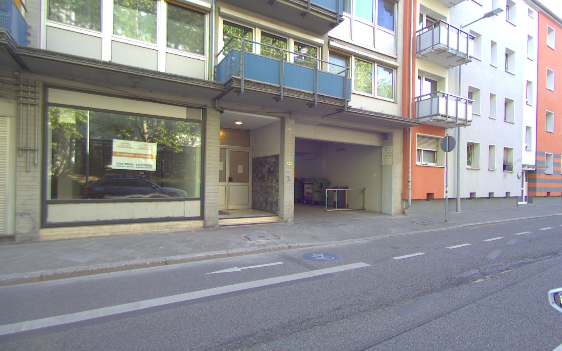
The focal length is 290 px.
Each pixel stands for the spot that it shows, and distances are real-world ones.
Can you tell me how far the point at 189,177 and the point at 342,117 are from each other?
5.78 metres

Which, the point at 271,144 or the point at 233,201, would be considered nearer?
the point at 271,144

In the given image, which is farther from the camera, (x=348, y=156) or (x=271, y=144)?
(x=348, y=156)

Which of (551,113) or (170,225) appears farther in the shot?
(551,113)

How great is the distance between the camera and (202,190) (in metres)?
8.16

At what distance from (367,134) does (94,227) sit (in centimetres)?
1006

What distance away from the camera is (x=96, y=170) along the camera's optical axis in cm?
1865

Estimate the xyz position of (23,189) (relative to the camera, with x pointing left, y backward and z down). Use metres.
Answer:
(5.57, -6.17, 0.23)

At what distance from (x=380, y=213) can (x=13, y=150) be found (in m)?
11.3

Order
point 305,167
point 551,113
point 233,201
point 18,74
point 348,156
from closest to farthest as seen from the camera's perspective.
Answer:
1. point 18,74
2. point 233,201
3. point 348,156
4. point 305,167
5. point 551,113

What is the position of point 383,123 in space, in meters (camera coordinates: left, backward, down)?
(-4.04, -11.63, -2.11)

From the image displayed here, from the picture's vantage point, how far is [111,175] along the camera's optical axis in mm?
19068

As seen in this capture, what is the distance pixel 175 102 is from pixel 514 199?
20105mm

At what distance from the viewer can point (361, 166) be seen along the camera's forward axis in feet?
45.2

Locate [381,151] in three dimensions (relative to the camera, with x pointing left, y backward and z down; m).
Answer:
(-4.28, -12.50, -1.10)

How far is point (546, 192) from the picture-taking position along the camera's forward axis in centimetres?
1989

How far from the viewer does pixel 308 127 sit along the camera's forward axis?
34.9ft

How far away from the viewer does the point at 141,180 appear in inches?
786

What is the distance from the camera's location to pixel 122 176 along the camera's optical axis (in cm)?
1938

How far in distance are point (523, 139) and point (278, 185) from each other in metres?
18.4

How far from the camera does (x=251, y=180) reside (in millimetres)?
11369

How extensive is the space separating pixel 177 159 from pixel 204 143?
12.2 feet

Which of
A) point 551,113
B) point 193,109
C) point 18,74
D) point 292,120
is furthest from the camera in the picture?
point 551,113
